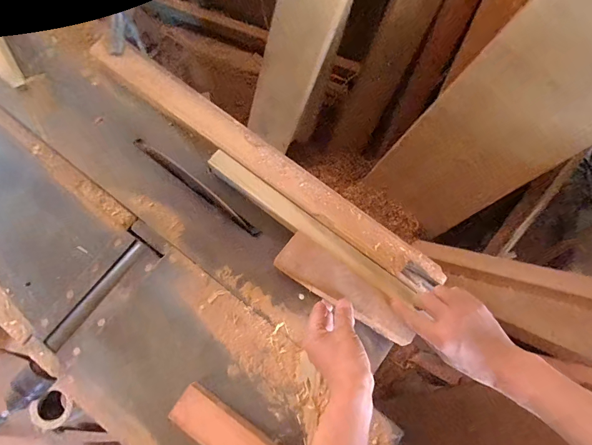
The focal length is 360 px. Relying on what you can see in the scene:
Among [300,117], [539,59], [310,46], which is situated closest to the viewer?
[539,59]

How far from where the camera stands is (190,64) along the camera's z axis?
1486 millimetres

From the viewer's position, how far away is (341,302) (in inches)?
20.39

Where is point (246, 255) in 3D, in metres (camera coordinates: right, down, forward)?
(-0.081, 0.055, 0.592)

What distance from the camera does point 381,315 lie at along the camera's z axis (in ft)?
1.69

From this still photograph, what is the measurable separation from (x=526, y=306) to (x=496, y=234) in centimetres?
31.2

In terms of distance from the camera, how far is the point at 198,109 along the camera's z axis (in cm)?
62.1

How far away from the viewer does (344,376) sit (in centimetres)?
41.9

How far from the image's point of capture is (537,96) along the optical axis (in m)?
0.81

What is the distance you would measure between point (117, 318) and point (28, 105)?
17.09 inches

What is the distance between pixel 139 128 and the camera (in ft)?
2.15

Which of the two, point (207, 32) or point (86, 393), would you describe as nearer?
point (86, 393)

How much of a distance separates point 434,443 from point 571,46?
3.301ft

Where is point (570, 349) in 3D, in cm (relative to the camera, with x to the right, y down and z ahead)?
(59.2, 27.3, 77.1)

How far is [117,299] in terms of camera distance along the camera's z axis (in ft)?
1.88

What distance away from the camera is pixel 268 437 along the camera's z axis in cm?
52.0

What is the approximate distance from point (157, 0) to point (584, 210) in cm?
179.8

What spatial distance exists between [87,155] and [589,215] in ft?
4.79

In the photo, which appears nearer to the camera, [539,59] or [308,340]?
[308,340]

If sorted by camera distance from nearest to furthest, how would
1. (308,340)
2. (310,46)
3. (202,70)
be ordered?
1. (308,340)
2. (310,46)
3. (202,70)

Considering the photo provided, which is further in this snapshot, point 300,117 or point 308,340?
point 300,117

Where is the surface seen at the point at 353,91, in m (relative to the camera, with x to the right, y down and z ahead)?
(0.181, -0.409, 1.117)

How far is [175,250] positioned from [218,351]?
0.581ft
